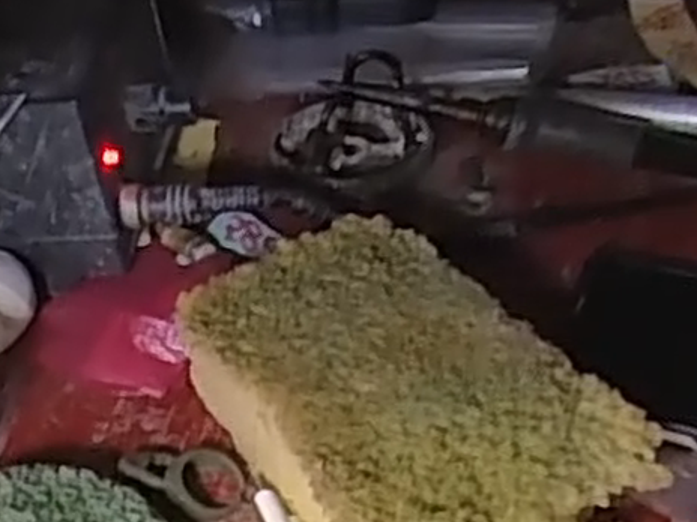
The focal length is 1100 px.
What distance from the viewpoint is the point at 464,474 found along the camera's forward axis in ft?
1.03

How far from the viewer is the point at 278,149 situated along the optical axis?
49.8cm

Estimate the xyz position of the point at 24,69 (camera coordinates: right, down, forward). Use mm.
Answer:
(-118, -71, 392)

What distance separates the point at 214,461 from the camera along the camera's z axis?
1.178ft

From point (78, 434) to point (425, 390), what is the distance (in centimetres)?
12.4

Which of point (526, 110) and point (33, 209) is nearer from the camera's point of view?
point (33, 209)

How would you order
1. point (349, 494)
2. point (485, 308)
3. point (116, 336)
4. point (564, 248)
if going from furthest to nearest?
point (564, 248)
point (116, 336)
point (485, 308)
point (349, 494)

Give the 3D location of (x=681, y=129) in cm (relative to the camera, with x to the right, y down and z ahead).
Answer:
(13.7, -5.5, 49.5)

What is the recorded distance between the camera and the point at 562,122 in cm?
46.4

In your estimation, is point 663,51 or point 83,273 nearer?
point 83,273

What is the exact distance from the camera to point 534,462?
31.9 centimetres

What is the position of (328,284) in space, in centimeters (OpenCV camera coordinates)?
(-0.7, 0.8, 36.9)

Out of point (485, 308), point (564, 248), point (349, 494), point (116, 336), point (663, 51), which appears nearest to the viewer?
point (349, 494)

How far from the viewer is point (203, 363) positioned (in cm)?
34.9

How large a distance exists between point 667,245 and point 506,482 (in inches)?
6.73

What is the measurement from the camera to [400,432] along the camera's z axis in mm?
321

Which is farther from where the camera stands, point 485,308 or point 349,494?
point 485,308

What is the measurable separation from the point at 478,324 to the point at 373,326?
0.104ft

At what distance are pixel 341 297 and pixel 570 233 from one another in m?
0.13

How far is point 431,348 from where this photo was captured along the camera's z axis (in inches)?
13.55

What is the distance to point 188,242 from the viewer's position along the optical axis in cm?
44.3

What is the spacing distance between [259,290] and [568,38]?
0.28 m

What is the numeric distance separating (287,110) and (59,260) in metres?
0.15
